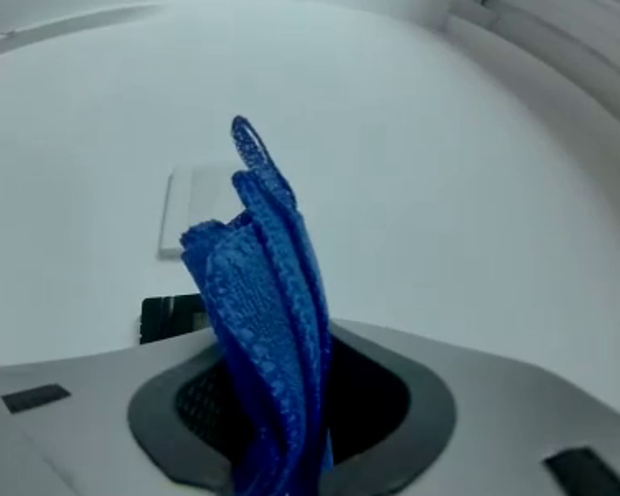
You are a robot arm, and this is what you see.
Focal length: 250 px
- Point to a dark rectangular control panel.
- (x=170, y=320)
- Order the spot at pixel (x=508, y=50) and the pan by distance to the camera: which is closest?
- I can't spot any pan.
- Distance from camera: which is greater, the spot at pixel (x=96, y=257) or the spot at pixel (x=495, y=323)?
- the spot at pixel (x=495, y=323)
